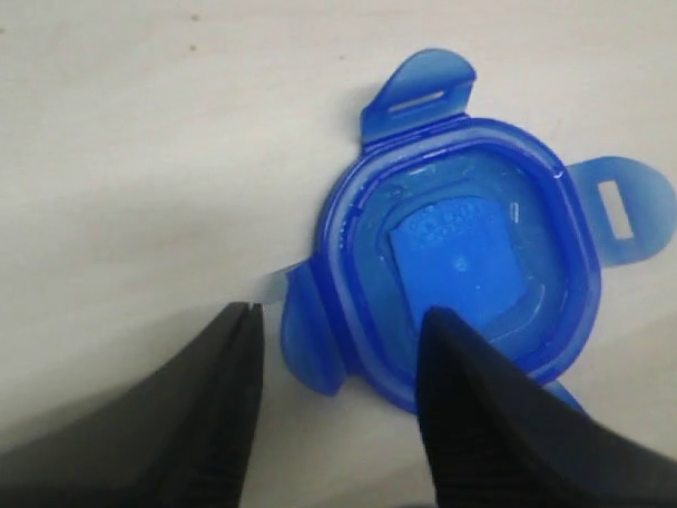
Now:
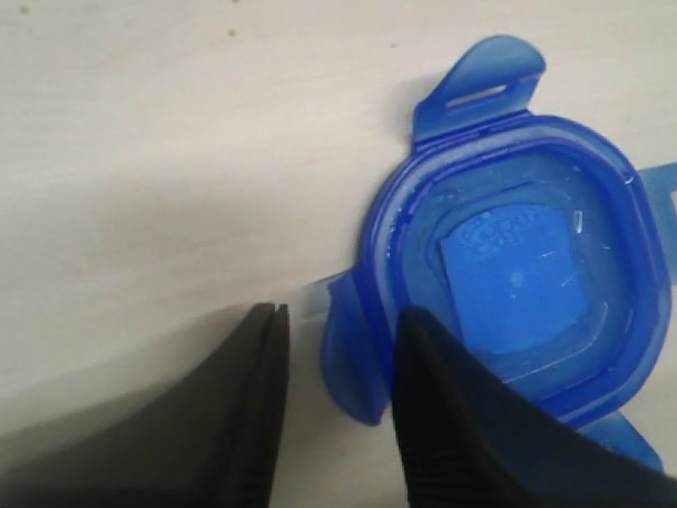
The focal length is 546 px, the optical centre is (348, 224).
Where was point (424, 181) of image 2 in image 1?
[372, 178]
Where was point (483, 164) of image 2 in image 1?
[426, 162]
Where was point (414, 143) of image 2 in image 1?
[362, 144]
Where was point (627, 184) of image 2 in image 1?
[557, 178]
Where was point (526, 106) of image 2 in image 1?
[463, 110]
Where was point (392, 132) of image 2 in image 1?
[342, 135]
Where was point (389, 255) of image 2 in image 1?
[342, 246]
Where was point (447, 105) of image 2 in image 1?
[389, 110]
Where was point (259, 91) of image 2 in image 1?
[219, 101]
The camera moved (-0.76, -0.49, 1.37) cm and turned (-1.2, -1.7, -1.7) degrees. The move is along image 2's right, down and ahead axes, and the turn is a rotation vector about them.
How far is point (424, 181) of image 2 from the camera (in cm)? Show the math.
Same point in image 1: (372, 178)
Lens distortion: small
Corrected for the turn = (372, 178) rotated by (1.2, 1.7, 1.7) degrees = (390, 167)
Shift in x = 390 − 424 = -34 px
Pixels from centre = 390 − 348 = 42 px
Depth = (focal length × move right − pixels from centre × move ahead) ÷ shift = (546 × (-0.76) − 42 × 1.37) ÷ (-34) = (-414.96 − 57.54) ÷ (-34) = -472.5 ÷ (-34) = 13.9 cm
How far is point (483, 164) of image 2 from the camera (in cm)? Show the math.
Same point in image 1: (426, 162)
Lens distortion: small
Corrected for the turn = (426, 162) rotated by (1.2, 1.7, 1.7) degrees = (445, 153)
Shift in x = 445 − 483 = -38 px
Pixels from centre = 445 − 348 = 97 px
Depth = (focal length × move right − pixels from centre × move ahead) ÷ shift = (546 × (-0.76) − 97 × 1.37) ÷ (-38) = (-414.96 − 132.89) ÷ (-38) = -547.85 ÷ (-38) = 14.4 cm
